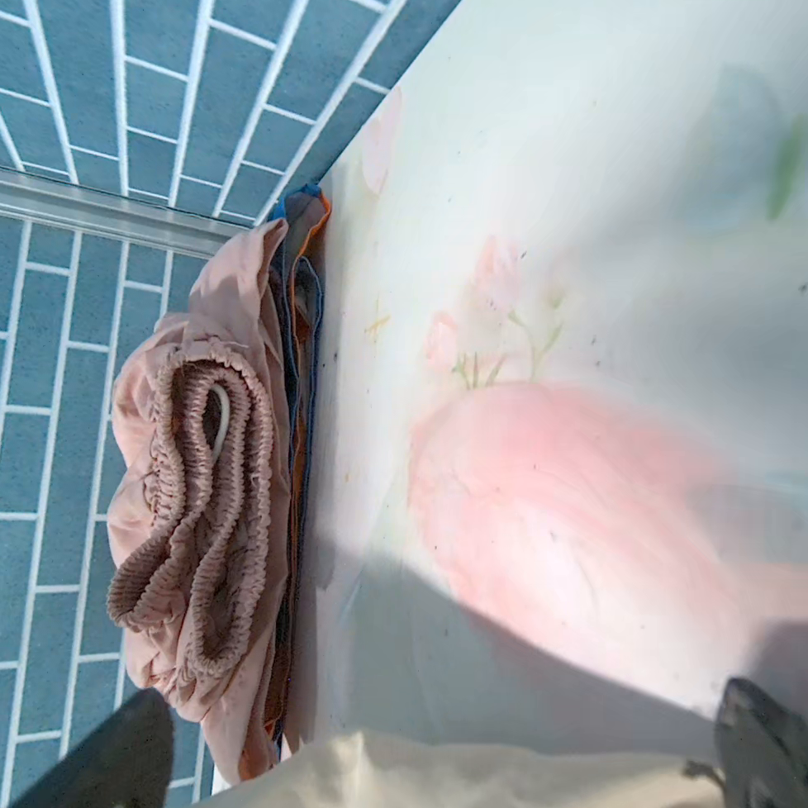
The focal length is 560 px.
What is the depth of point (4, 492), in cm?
50.9
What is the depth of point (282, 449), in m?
0.32
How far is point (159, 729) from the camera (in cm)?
8.9
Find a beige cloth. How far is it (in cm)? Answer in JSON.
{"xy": [198, 513], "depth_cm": 29.3}
